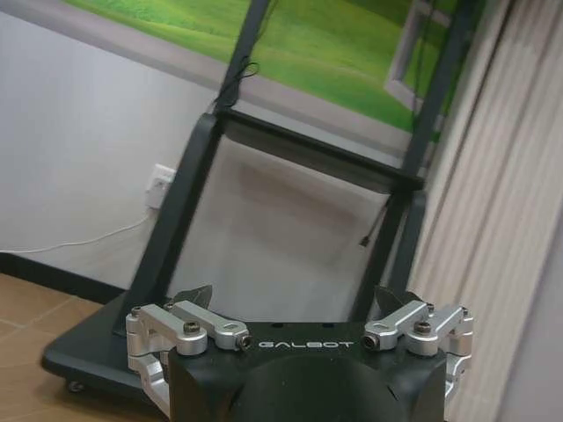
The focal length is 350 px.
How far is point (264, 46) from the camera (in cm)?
99.6
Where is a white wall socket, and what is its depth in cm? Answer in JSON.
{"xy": [163, 175], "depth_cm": 98.0}
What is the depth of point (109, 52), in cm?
96.3
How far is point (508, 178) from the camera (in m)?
0.923
